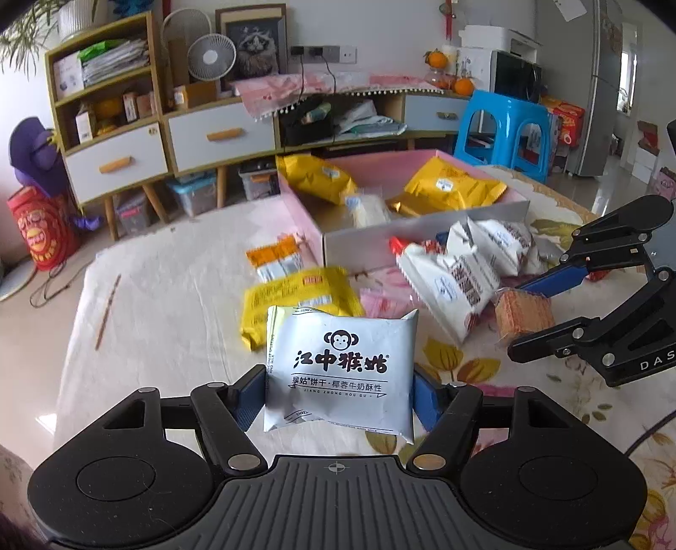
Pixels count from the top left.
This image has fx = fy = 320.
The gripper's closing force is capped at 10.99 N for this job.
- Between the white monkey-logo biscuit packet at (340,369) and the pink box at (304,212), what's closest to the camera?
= white monkey-logo biscuit packet
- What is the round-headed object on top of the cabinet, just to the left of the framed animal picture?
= It is a small white electric fan.
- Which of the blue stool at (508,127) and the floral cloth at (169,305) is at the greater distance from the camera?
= blue stool
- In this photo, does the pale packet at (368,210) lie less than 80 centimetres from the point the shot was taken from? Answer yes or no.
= yes
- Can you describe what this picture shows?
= A black gripper holds a white snack packet with a monkey face logo over a table scattered with other wrapped snacks and an open box, with cabinets and a refrigerator in the background.
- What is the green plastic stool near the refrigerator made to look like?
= The plastic stool near the refrigerator is blue, not green, and it looks like an ordinary stool.
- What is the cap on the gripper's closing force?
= The closing force is capped at 10.99 N.
